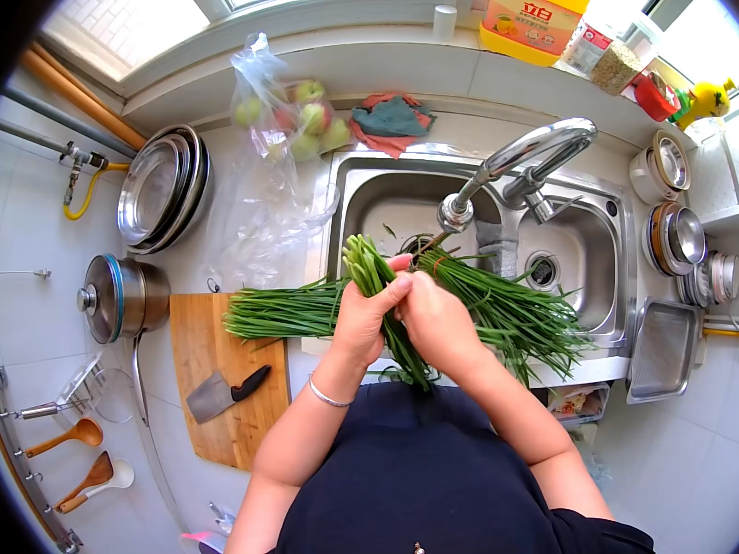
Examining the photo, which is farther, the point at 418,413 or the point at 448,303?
the point at 418,413

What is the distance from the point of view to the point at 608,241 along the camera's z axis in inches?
21.69

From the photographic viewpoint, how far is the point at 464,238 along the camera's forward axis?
0.673m

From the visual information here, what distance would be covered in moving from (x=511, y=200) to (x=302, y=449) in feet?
1.825

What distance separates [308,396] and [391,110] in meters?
0.502

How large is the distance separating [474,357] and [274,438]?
25.0 cm

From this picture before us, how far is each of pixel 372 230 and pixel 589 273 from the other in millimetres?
598

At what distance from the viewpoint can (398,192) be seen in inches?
27.35

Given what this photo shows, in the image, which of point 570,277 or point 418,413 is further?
point 570,277

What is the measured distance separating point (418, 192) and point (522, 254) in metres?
0.311

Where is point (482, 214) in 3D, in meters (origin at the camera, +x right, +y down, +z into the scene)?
(0.260, -0.149, 0.615)

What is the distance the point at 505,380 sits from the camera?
0.911 feet

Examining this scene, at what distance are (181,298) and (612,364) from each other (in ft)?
3.338

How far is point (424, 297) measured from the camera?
296mm

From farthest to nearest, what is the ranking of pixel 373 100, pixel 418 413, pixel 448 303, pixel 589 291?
pixel 589 291 > pixel 373 100 > pixel 418 413 > pixel 448 303

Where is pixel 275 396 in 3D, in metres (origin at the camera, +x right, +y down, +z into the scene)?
(-0.197, 0.243, 0.523)

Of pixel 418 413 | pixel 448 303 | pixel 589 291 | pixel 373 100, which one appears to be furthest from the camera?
pixel 589 291

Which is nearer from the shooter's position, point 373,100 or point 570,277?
point 373,100

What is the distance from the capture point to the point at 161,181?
545mm

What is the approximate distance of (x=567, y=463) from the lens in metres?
0.220

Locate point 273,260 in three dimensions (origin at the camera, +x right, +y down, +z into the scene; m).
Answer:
(-0.184, -0.032, 0.522)

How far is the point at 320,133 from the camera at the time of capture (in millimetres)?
482

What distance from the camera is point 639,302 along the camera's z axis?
44.4 centimetres
